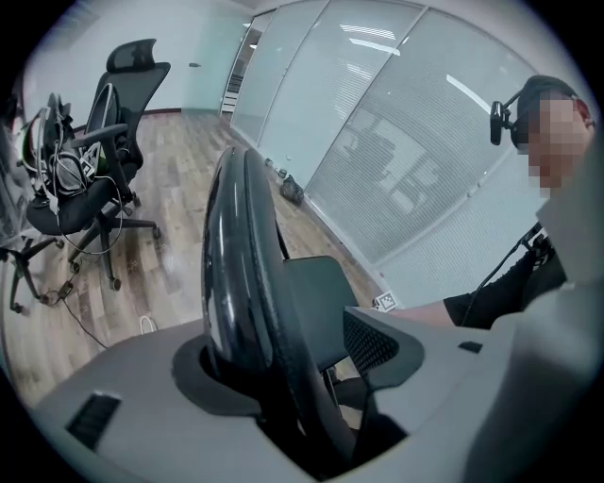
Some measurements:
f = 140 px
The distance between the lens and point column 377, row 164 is one hundred centimetres.
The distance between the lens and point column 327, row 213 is one hundred fifty centimetres.
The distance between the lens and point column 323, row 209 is one hundred fifty-one centimetres.
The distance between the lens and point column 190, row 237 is seventy-nine centimetres.
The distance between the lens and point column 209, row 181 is one hundred twelve centimetres.
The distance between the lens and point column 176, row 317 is fifty-two centimetres.
